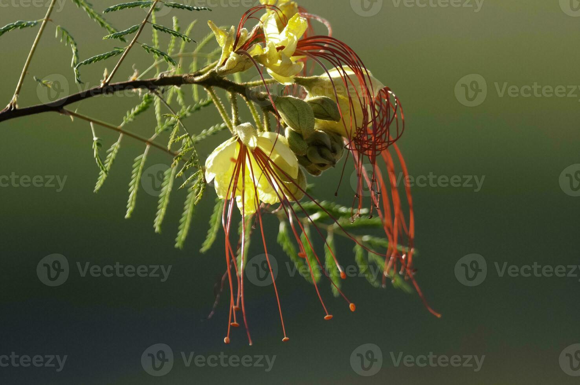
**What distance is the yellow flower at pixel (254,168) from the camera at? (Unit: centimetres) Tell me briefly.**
About 26.0 cm.

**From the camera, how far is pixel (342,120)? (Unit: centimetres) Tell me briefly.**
Approximately 25.9 cm.

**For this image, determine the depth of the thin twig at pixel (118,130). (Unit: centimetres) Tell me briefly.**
26.9 cm, roughly.

